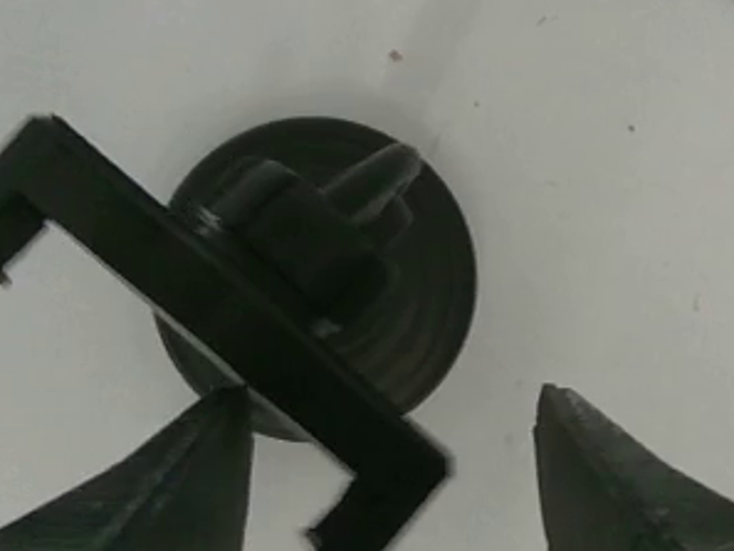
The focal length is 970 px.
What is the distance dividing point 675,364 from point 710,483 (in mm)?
46

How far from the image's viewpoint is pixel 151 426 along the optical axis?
13.13 inches

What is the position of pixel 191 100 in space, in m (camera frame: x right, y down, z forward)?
(-0.061, -0.062, 0.344)

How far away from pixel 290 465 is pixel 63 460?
77 mm

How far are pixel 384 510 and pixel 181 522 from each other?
5.6cm

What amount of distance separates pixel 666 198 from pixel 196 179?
0.562 feet

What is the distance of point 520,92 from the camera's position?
0.356m

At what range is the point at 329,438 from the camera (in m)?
0.149

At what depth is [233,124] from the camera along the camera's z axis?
34.5 cm

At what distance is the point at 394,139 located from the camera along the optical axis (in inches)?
13.55

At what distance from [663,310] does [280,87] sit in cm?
16.1

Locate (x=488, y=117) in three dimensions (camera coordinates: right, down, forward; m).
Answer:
(0.044, -0.058, 0.354)

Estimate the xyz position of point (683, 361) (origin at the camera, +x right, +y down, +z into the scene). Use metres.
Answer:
(0.117, 0.032, 0.353)

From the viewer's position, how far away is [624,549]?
0.292ft

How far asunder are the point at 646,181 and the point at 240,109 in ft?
0.494

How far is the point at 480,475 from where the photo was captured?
0.342m

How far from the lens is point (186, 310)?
0.470ft

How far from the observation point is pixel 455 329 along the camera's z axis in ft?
1.117

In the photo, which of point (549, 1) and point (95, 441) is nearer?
point (95, 441)

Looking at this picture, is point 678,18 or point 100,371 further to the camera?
point 678,18
